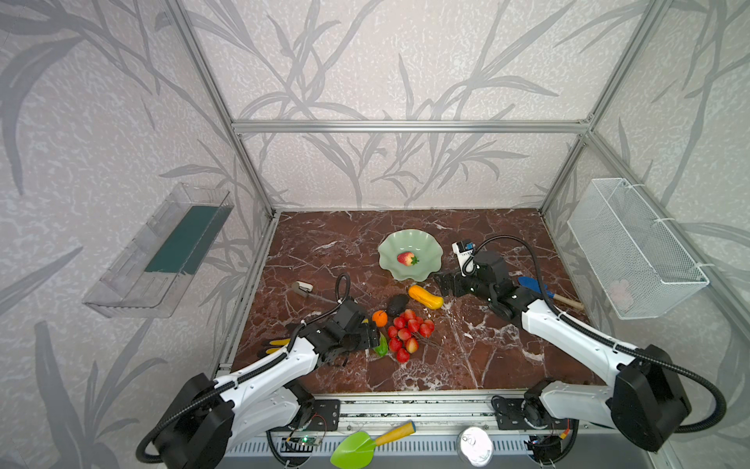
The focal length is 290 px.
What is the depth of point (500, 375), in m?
0.824
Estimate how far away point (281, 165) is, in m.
1.096
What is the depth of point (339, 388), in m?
0.802
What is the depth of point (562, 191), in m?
1.163
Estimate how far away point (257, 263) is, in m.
1.113
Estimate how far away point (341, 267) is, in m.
1.060
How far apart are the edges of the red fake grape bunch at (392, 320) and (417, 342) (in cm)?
9.7
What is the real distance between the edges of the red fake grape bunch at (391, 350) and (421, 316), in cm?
13.3
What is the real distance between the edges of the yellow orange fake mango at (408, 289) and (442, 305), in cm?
11.9
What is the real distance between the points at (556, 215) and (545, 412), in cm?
82.2
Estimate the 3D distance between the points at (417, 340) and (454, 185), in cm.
65.0
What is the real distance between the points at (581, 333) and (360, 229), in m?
0.840
